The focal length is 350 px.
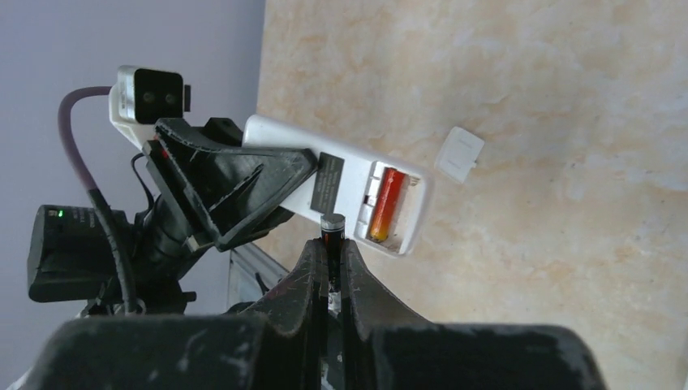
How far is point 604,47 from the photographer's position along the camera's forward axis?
0.257m

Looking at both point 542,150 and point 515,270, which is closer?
point 542,150

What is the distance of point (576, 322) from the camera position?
0.282 m

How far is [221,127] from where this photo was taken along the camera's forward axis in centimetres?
27.3

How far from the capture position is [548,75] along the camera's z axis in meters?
0.286

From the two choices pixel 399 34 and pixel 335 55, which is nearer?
pixel 399 34

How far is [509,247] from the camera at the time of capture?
12.56 inches

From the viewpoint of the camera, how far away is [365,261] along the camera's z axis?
18.18 inches

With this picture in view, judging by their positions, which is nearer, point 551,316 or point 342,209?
point 342,209

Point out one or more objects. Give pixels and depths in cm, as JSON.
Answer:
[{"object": "dark battery", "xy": [332, 227], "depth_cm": 12.6}, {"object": "remote", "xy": [341, 179], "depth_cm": 20.5}]

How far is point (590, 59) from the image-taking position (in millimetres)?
264

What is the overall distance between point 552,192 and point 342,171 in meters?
0.194

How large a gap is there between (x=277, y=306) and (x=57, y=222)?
0.811ft

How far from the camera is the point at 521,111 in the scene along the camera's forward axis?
304 mm

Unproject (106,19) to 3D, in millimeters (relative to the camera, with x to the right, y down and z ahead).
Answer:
(-360, -269, 526)

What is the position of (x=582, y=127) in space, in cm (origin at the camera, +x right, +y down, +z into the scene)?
(18.5, -5.4, 27.1)

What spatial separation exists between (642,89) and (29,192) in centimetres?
74.2

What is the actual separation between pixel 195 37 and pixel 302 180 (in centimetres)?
53.7
